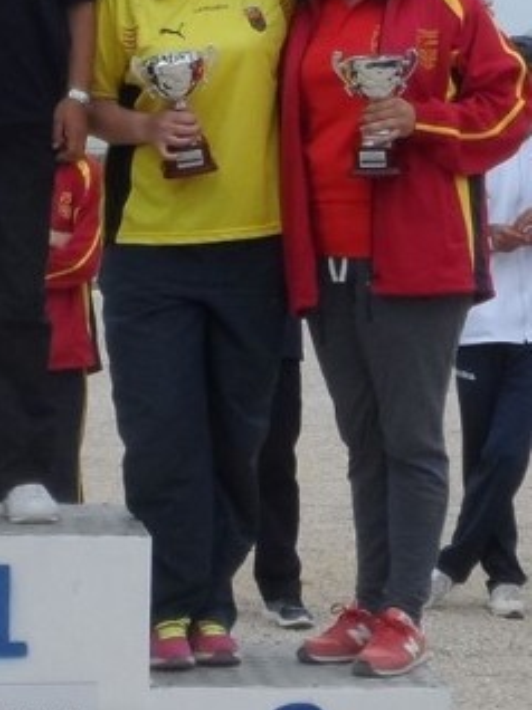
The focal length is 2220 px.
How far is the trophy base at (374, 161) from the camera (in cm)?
468.4
